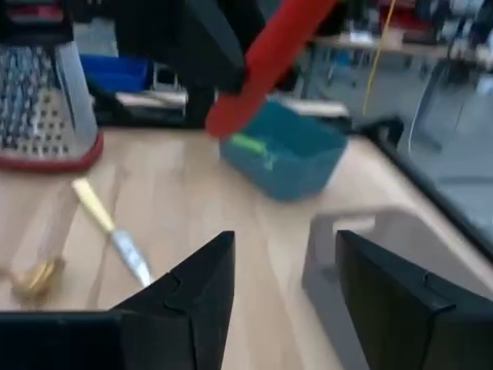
(1) To tap the gold spoon at column 32, row 282 on the edge nearest to the gripper, which edge should the gripper aim for, left or right as seen by the camera?
Solution: right
(2) Which direction, left or right from the camera's perspective, does the gold spoon at column 32, row 282 travel if someone pushes it directly toward the cream-handled knife at column 121, row 239?
Solution: right
